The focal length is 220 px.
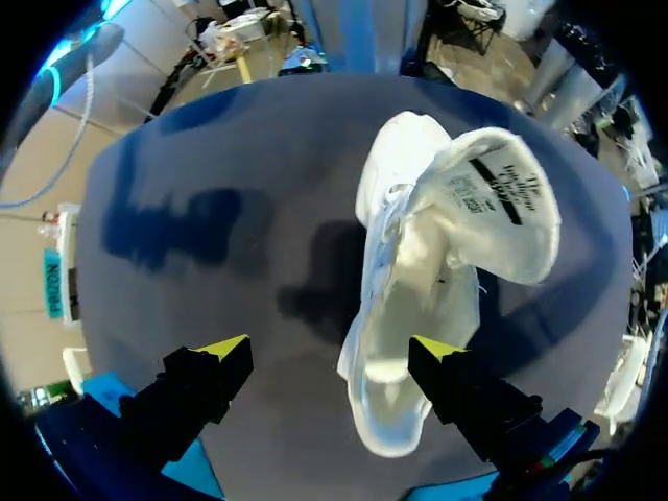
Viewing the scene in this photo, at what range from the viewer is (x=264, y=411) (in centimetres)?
23.4

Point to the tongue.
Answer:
[501, 209]

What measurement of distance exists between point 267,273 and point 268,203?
80mm

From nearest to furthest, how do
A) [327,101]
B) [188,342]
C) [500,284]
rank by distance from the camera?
[500,284] → [327,101] → [188,342]

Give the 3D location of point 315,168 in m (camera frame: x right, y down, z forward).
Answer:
(-0.018, -0.096, 0.230)

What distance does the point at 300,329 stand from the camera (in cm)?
22.9

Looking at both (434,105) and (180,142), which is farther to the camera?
(180,142)

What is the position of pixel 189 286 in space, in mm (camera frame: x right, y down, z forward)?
(-194, 42, 253)

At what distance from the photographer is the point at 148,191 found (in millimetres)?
275

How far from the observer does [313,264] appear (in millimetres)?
229

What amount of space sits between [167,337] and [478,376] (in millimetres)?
384

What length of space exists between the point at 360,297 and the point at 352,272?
27 mm

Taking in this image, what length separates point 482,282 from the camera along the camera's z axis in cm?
20.1

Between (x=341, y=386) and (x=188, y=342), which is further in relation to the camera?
(x=188, y=342)

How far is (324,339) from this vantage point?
8.87 inches

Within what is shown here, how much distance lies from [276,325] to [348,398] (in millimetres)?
121

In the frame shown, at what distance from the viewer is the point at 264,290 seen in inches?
9.29

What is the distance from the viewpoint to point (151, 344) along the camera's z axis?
268 millimetres
